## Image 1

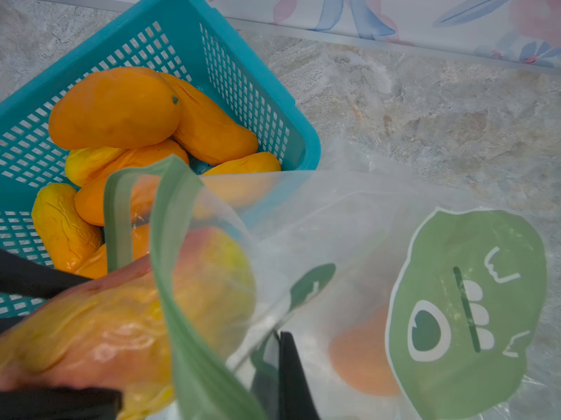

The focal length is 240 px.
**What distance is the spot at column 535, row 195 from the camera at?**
12.2 inches

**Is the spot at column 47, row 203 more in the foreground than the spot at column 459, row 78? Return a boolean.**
true

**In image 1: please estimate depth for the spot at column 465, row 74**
13.6 inches

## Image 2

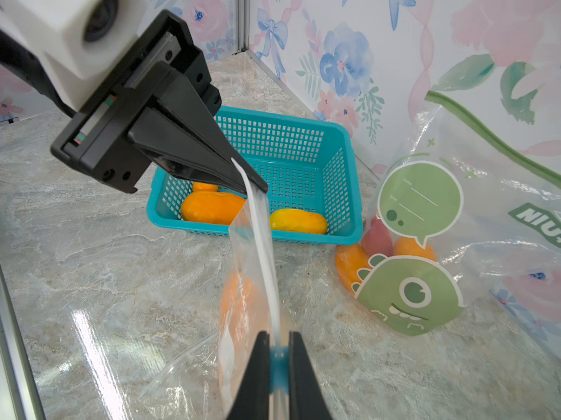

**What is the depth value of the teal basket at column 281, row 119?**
19.7 inches

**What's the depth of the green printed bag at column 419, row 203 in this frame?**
13.4 inches

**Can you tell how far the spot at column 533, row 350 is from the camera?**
18.3 inches

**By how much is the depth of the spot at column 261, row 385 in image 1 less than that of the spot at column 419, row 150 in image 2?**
9.9 inches

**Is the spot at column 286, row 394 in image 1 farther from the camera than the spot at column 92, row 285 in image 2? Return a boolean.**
false

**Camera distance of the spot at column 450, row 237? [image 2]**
13.4 inches

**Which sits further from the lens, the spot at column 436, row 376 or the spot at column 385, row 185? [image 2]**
the spot at column 436, row 376

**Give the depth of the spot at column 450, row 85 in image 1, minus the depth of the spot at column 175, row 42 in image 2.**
7.8 inches

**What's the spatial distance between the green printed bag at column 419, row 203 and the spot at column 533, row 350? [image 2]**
16.7 inches

